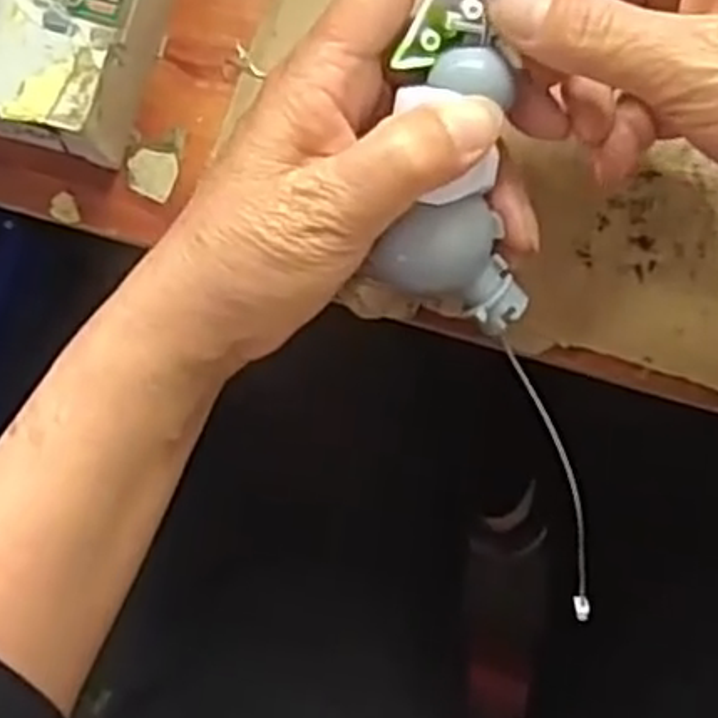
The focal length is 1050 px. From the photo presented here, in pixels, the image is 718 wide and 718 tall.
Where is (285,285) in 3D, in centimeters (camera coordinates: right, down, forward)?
(-2.0, -2.0, 28.2)

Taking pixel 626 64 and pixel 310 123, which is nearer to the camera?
pixel 626 64

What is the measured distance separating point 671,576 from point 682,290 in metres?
0.149

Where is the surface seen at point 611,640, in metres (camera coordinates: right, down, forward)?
(0.102, 0.111, 0.452)

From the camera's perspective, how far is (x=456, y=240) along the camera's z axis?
29.8 cm

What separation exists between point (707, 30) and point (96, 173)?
0.653 feet

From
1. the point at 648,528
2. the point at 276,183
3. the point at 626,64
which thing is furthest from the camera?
the point at 648,528

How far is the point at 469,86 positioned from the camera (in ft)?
0.926

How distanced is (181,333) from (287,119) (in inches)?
2.58

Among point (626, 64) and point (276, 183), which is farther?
point (276, 183)

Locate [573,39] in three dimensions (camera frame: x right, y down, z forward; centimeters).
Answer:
(5.4, -8.0, 25.7)

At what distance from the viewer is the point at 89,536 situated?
0.994 feet

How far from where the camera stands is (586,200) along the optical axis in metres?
0.340

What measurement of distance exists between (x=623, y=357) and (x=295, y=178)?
0.428 feet

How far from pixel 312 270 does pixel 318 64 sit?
2.21 inches

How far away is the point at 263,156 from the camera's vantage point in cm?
27.9

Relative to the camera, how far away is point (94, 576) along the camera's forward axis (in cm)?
30.9

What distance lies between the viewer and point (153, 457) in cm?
31.1

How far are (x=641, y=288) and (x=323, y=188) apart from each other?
125 millimetres

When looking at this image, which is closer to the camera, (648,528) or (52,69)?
(52,69)

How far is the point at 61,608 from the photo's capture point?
0.992 ft

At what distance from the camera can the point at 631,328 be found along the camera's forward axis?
0.343 m

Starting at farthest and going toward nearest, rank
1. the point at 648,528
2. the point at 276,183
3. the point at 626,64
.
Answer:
the point at 648,528 → the point at 276,183 → the point at 626,64
